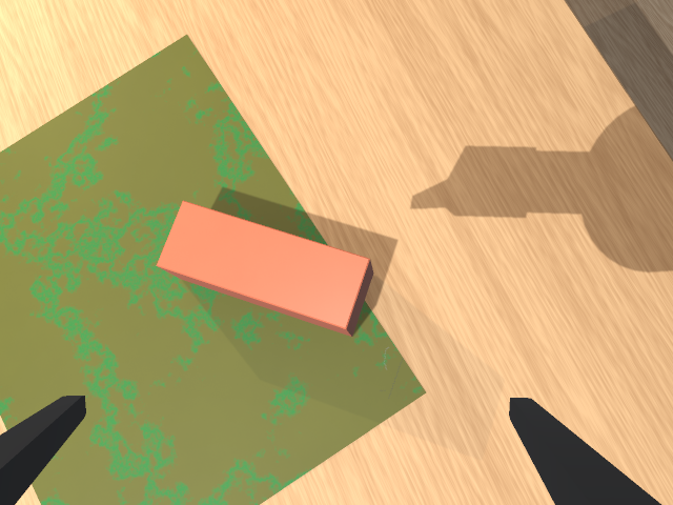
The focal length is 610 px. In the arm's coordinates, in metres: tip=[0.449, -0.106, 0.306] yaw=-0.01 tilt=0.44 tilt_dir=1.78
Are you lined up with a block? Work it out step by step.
Block: pixel (267, 267)
Spot straight below the gripper: (360, 402)
Offset right in the picture ≈ -0.049 m
Offset up in the picture ≈ 0.073 m
Picture right, in the arm's axes = (cos(yaw), sin(yaw)) = (cos(-0.01), sin(-0.01)) = (1.000, -0.010)
Picture up, in the arm's axes = (-sin(yaw), cos(yaw)) = (0.010, 1.000)
Move = offset right × picture right + offset up × picture up = -0.049 × (1.000, -0.010) + 0.073 × (0.010, 1.000) = (-0.048, 0.073) m
Goal = tip + move = (0.449, -0.106) + (-0.048, 0.073) = (0.401, -0.033) m
Length of the move = √((-0.048)² + 0.073²) = 0.087 m
Lined up (within 0.02 m)? 0.087 ≥ 0.02, so no
